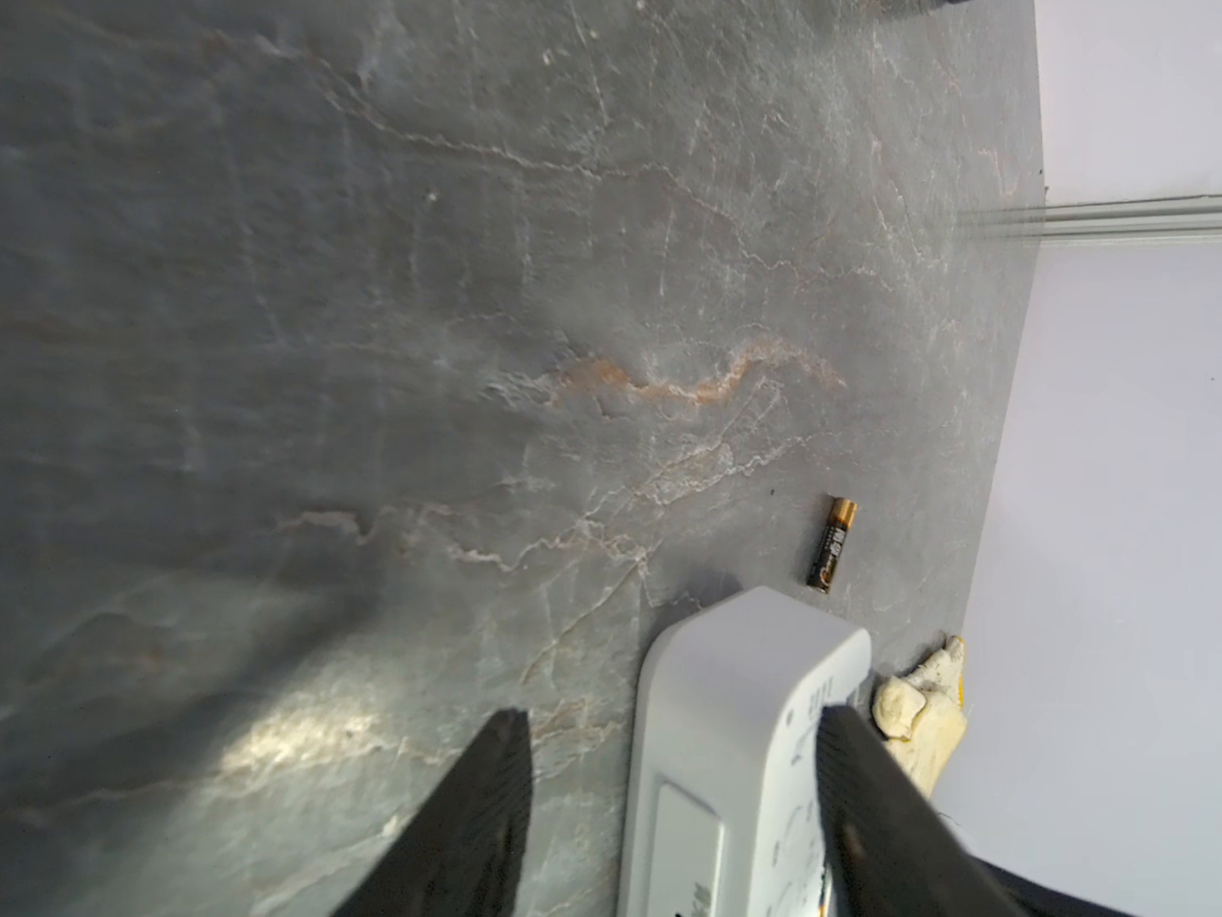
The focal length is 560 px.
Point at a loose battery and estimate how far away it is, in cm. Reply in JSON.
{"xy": [833, 544], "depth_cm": 26.2}
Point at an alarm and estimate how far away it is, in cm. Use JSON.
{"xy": [748, 709], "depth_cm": 14.5}
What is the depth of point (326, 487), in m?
0.095
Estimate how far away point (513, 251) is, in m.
0.117
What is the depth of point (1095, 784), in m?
0.585
